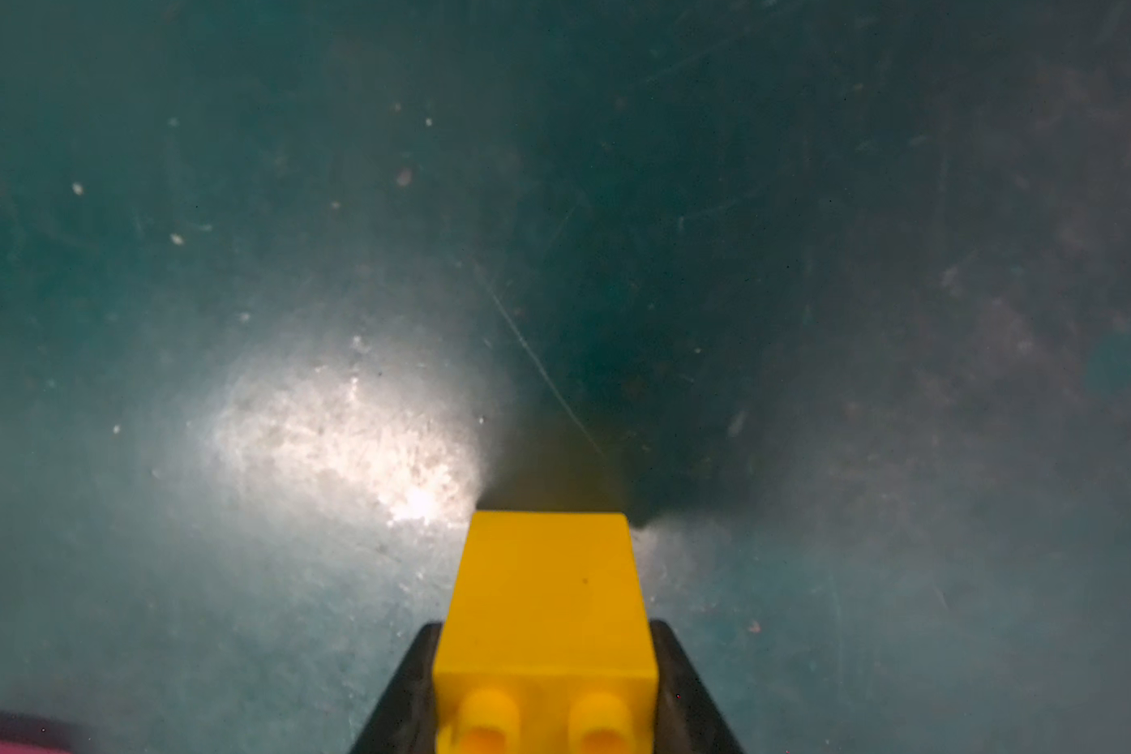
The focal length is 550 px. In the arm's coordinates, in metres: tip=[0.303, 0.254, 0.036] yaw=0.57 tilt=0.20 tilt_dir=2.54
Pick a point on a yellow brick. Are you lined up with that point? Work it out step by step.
Yellow brick: pixel (546, 668)
Spot straight below the gripper: (528, 660)
Error right in the picture ≈ 0.003 m
Error up in the picture ≈ 0.014 m
Picture right, in the arm's axes = (cos(yaw), sin(yaw)) = (cos(0.57), sin(0.57)) = (0.842, 0.540)
Picture up, in the arm's axes = (-sin(yaw), cos(yaw)) = (-0.540, 0.842)
Move = error right × picture right + error up × picture up = 0.003 × (0.842, 0.540) + 0.014 × (-0.540, 0.842) = (-0.005, 0.013) m
New position = tip + move = (0.303, 0.254) + (-0.005, 0.013) = (0.298, 0.267) m
Length of the move = √((-0.005)² + 0.013²) = 0.014 m
Lined up (within 0.02 m)? 0.014 < 0.02, so yes
